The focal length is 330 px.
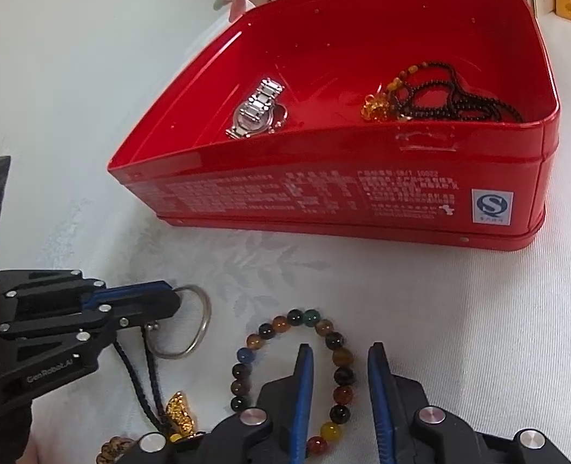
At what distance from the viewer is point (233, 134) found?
0.243m

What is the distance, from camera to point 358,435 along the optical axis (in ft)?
0.352

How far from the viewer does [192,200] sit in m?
0.189

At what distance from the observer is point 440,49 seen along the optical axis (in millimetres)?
218

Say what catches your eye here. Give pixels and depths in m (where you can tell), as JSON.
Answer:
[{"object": "multicoloured bead bracelet", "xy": [280, 326]}, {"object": "gold charm", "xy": [178, 412], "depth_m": 0.149}, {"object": "bangle", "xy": [202, 326]}]

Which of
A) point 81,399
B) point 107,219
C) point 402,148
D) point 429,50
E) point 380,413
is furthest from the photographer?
point 107,219

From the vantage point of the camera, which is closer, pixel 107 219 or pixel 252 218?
pixel 252 218

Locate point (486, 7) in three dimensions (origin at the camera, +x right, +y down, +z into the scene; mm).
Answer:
(154, -196, 194)

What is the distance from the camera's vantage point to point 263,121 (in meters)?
0.243

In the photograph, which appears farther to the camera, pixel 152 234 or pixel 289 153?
pixel 152 234

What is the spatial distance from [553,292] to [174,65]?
69.3 centimetres

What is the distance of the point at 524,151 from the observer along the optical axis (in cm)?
7.5

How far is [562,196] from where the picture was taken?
0.114m

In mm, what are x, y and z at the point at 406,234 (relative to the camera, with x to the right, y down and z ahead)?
(53, 1, 139)

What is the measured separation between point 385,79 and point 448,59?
5.3 cm

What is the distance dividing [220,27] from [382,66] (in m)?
0.531

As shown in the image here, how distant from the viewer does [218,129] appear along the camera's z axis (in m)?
0.289

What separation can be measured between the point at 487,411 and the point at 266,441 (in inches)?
3.13
